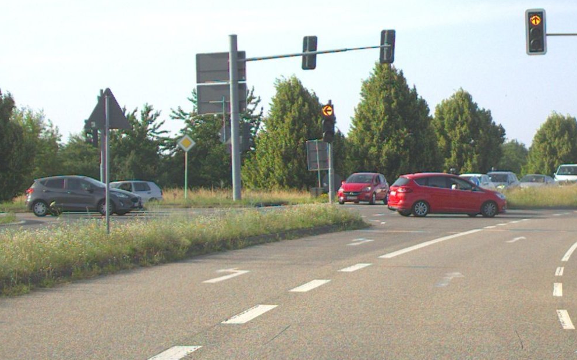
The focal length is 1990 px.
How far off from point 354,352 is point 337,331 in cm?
225

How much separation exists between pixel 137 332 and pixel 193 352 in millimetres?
2408

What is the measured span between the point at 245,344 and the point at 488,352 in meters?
2.24

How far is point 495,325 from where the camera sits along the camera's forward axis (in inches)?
831

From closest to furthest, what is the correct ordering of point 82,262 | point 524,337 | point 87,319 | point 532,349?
point 532,349 → point 524,337 → point 87,319 → point 82,262

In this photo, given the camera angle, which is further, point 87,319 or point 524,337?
point 87,319

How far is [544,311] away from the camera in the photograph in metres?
23.5

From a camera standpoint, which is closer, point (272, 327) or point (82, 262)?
point (272, 327)

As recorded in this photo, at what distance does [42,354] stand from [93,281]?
11400mm

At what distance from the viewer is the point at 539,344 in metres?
18.7

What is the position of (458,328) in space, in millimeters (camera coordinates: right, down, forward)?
(1750, 1526, 20491)

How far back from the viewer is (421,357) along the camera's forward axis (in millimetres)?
17184

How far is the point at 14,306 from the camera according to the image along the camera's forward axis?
23.4 meters

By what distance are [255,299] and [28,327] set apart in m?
5.23

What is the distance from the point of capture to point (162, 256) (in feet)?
113

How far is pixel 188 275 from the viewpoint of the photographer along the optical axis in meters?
30.6

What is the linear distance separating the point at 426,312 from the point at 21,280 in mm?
6015

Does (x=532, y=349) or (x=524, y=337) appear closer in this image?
(x=532, y=349)

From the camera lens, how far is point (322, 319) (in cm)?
2185

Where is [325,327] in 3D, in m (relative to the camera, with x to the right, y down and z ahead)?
(0.38, 1.51, 20.54)

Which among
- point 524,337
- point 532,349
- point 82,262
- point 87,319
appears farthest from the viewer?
point 82,262

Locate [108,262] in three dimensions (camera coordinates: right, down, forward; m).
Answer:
(-2.78, 1.27, 31.03)

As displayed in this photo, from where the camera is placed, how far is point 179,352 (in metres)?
17.4
